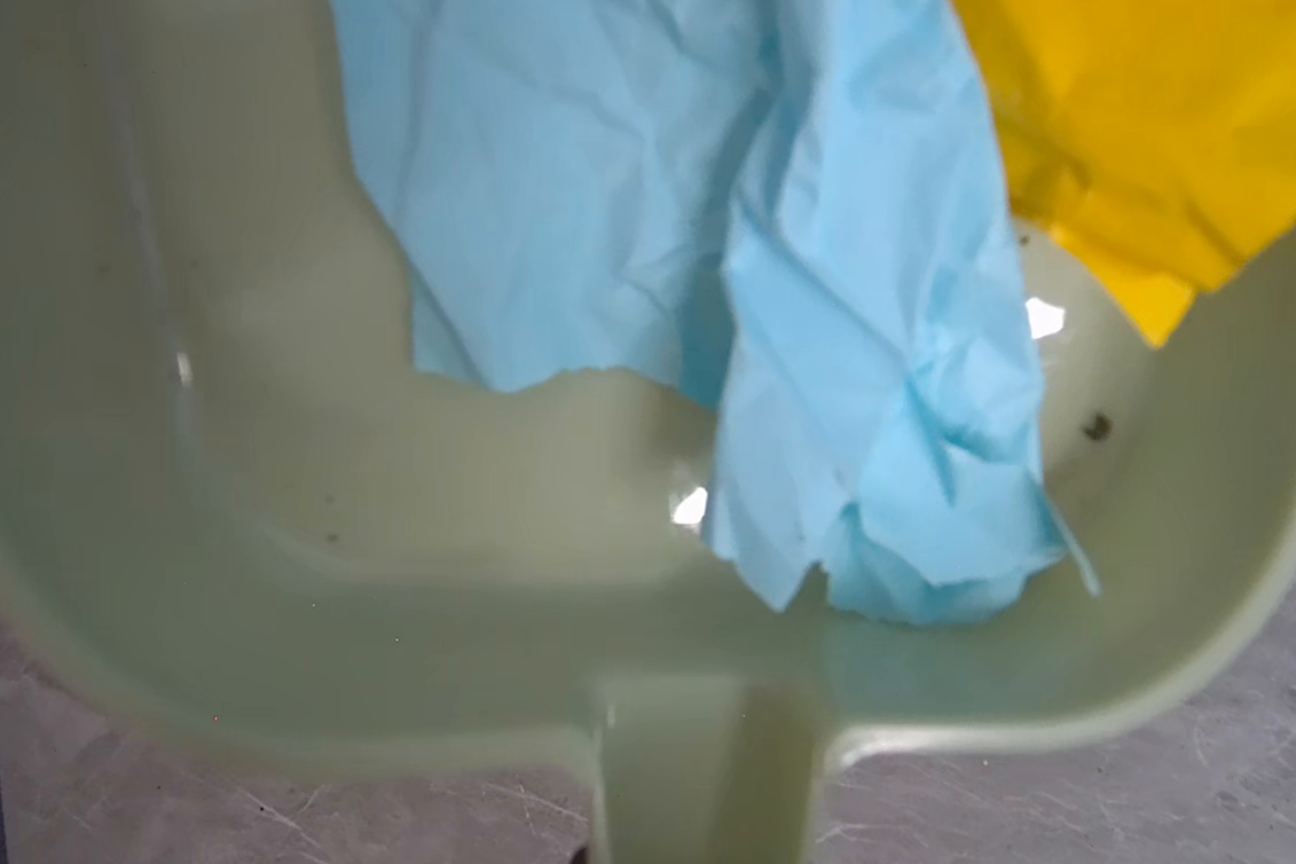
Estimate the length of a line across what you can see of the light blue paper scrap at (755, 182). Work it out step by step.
Actual span ≈ 6.0 cm
Endpoints: (406, 251), (994, 135)
Span in pixels = sqrt((994 - 406)^2 + (251 - 135)^2) = 599 px
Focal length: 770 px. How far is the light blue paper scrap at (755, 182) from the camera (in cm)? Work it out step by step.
Depth = focal length * actual span / span in pixels = 770 * 6.0 / 599 = 7.7 cm
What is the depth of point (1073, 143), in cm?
7.6
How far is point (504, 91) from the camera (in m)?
0.078
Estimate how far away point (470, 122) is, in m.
0.079
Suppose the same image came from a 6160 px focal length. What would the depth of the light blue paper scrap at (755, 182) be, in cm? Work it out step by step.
Depth = focal length * actual span / span in pixels = 6160 * 6.0 / 599 = 61.7 cm
